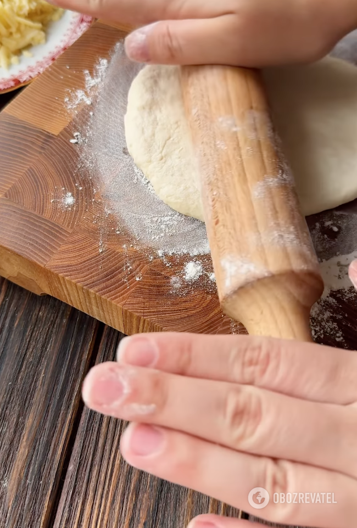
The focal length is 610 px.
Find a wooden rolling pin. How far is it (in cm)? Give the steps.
Location: (249, 204)
Opposite edges: (214, 66), (286, 338)
Span in the image = √((286 - 214)² + (338 - 66)²) = 281 px
Physical span ≈ 19.0 cm
Depth = focal length · physical span / span in the image = 610 · 19.0 / 281 = 41.2 cm
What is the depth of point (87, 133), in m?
0.537
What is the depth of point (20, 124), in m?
0.544
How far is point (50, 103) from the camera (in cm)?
55.4
